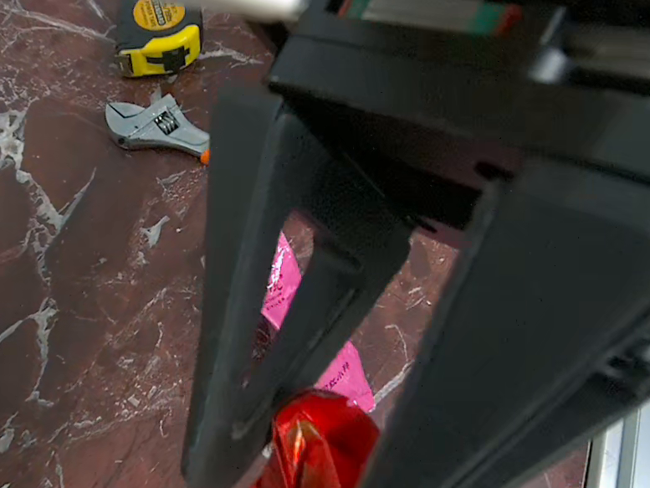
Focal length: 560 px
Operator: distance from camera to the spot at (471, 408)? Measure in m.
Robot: Around 0.085 m.
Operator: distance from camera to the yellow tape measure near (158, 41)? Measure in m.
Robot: Around 0.423 m.
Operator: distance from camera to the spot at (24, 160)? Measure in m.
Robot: Around 0.378 m.
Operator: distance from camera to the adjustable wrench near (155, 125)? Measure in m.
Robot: Around 0.409 m.
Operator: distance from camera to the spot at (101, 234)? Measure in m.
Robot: Around 0.365 m.
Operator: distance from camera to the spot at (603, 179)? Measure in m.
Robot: Around 0.079 m.
